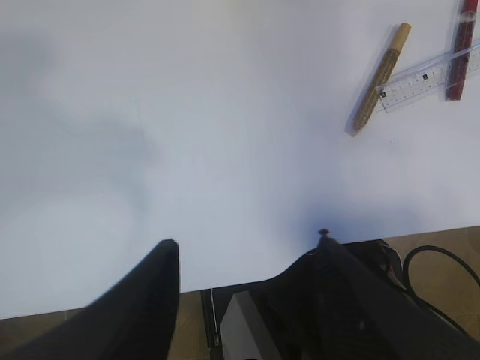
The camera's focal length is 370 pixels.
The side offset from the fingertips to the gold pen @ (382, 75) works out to 14.2 cm to the right.
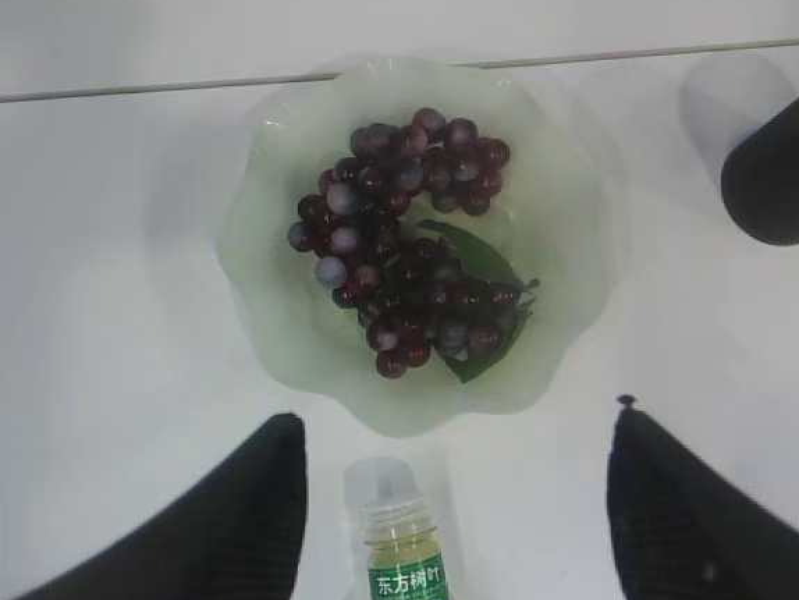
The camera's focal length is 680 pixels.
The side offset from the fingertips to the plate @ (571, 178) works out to 7.1 cm to the right.
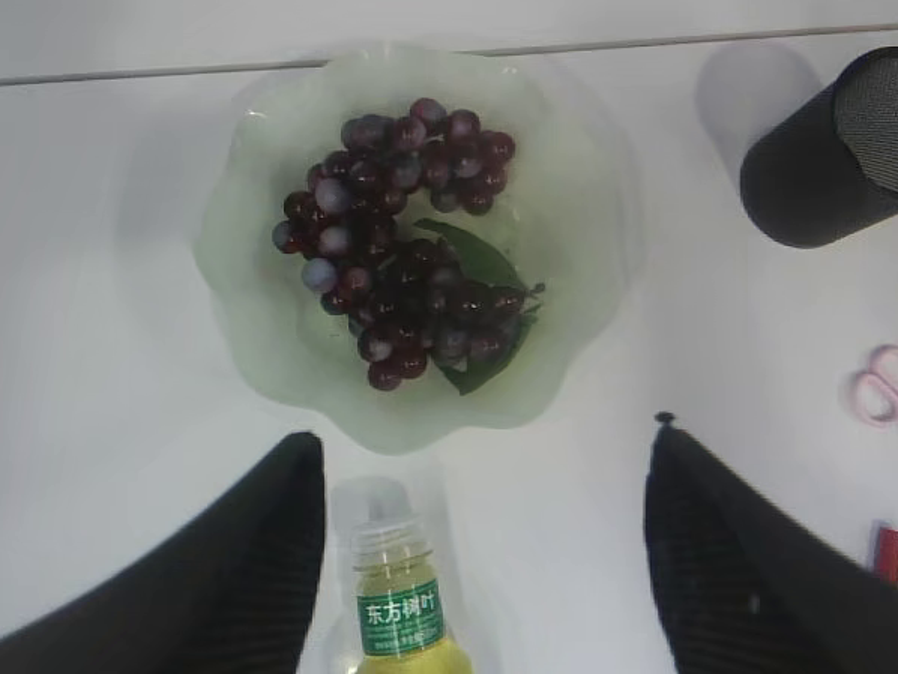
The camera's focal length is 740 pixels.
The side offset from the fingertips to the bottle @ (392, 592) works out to 4.1 cm to the left.
